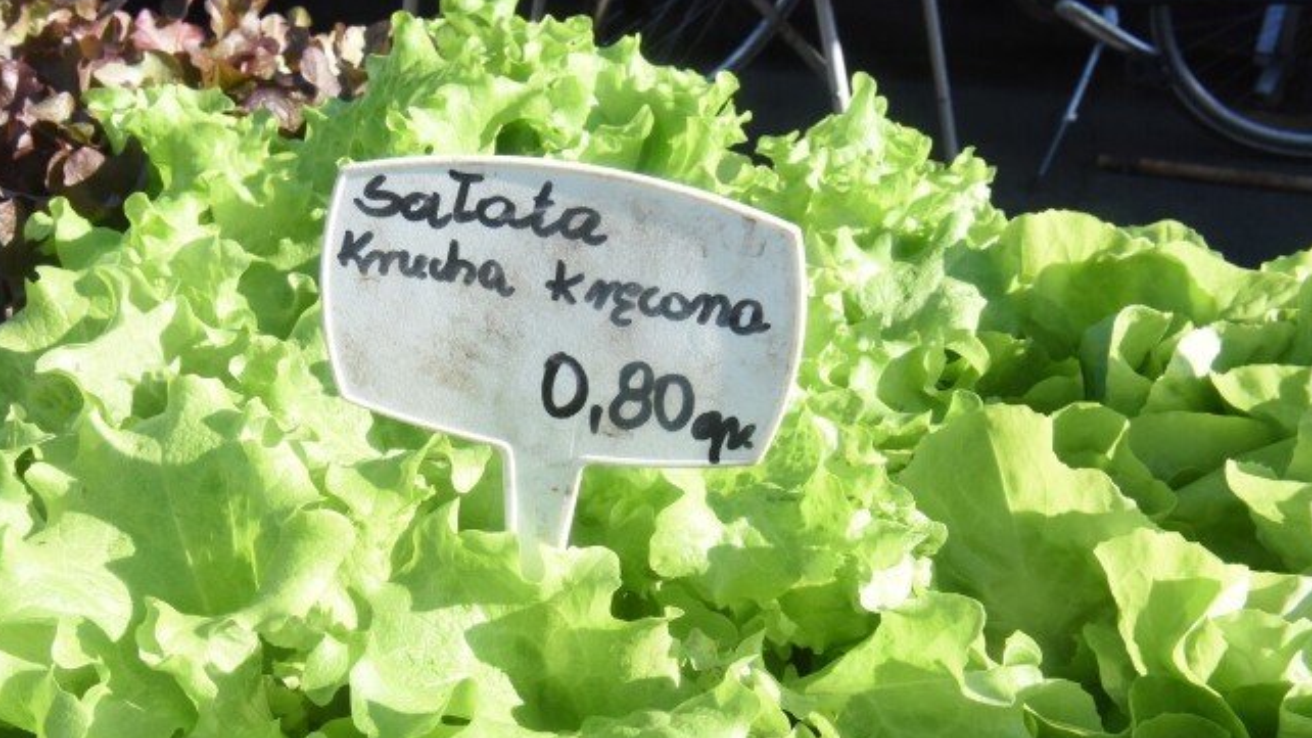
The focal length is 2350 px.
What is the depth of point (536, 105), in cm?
102.7
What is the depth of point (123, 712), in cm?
74.1
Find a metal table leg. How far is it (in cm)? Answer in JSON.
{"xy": [941, 80], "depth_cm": 210.8}
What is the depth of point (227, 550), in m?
0.777
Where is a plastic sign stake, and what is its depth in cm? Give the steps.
Position in the image: (563, 317)
Opposite edges: (321, 268), (795, 362)
Size in the image = √((795 - 321)² + (362 - 268)²) = 483 px
Real size ≈ 15.8 cm
Depth = focal length × real size / size in the image = 2350 × 15.8 / 483 = 76.9 cm
